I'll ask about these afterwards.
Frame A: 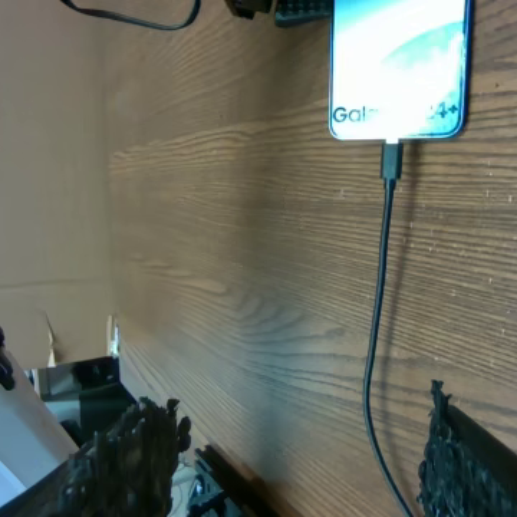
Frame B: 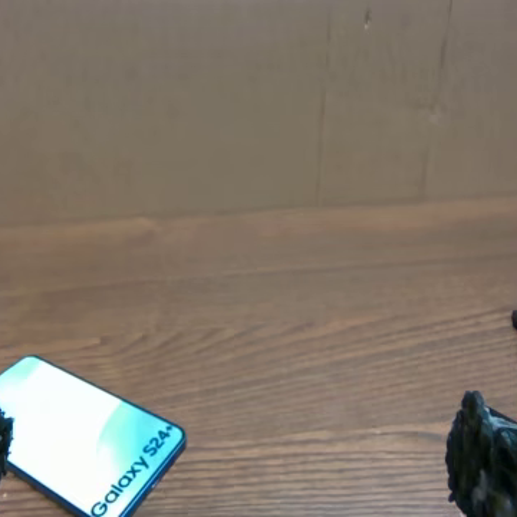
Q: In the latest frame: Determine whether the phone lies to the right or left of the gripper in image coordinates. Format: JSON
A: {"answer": "left"}
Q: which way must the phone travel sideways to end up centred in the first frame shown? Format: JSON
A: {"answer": "left"}
